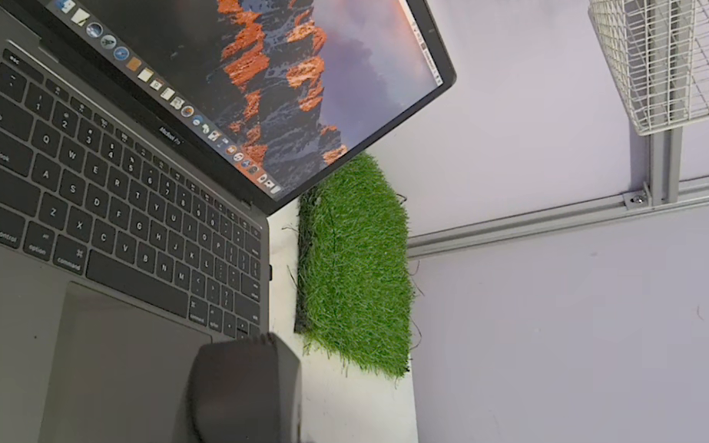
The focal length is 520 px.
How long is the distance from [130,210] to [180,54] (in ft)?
0.338

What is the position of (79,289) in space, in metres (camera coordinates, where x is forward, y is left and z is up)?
(0.268, 0.155, -0.037)

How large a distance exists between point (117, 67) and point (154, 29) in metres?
0.035

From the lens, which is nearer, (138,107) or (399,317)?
(138,107)

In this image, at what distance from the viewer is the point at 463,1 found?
573 millimetres

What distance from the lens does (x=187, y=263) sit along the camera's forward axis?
365mm

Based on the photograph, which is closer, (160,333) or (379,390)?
(160,333)

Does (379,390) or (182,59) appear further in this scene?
(379,390)

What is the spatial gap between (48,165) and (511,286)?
32.00 inches

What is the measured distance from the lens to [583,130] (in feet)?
2.561

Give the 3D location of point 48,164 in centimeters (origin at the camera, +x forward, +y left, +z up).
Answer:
(26.0, 17.2, 2.9)

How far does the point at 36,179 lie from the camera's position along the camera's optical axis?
0.821 ft

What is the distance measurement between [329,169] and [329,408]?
0.243 meters

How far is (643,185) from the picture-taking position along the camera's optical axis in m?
0.901

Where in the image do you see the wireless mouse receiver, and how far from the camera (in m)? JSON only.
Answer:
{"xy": [259, 271], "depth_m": 0.461}

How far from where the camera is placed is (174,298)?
1.129 feet

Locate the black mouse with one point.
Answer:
(235, 384)

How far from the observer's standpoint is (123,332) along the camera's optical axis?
293 millimetres

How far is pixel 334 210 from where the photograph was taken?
2.055ft

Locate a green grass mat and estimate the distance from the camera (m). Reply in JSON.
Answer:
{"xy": [354, 272], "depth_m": 0.653}
